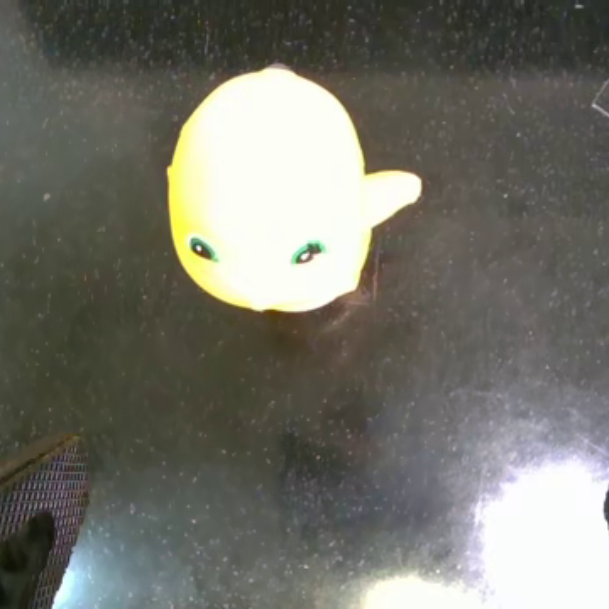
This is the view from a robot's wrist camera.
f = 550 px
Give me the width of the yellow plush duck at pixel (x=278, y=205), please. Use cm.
A gripper closing on the yellow plush duck at pixel (x=278, y=205) needs an opening of about 6.4 cm.
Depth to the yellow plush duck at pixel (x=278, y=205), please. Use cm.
The range from the camera to the yellow plush duck at pixel (x=278, y=205) is 14.2 cm.
